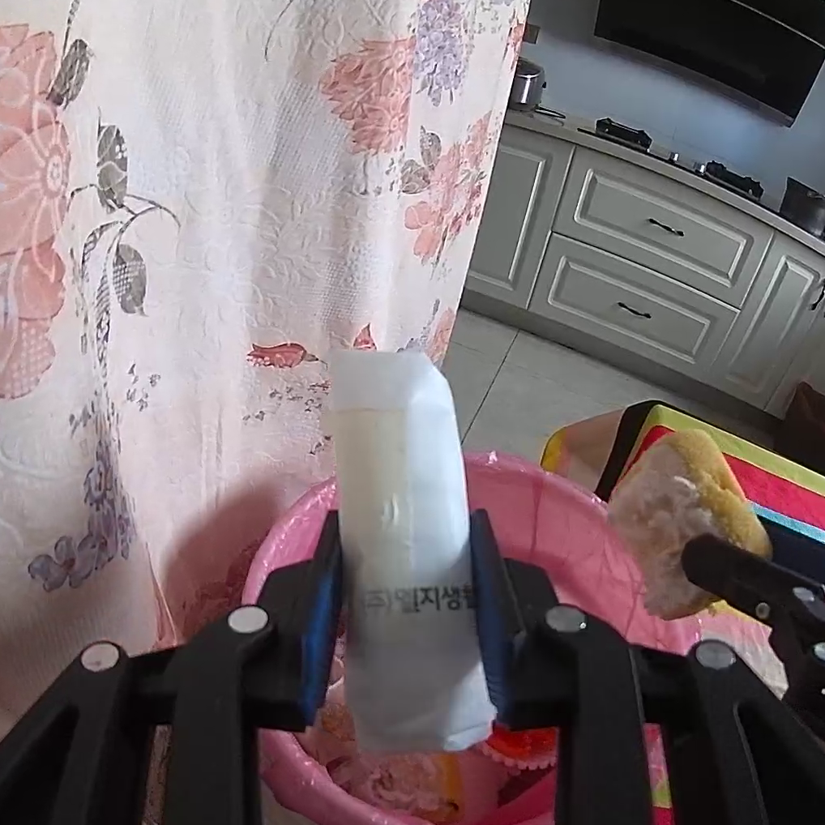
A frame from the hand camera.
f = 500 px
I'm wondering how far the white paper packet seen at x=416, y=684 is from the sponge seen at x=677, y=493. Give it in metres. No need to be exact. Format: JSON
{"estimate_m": 0.12}
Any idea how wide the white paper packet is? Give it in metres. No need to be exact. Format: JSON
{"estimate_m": 0.03}
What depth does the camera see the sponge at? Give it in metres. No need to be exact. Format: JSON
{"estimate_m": 0.16}
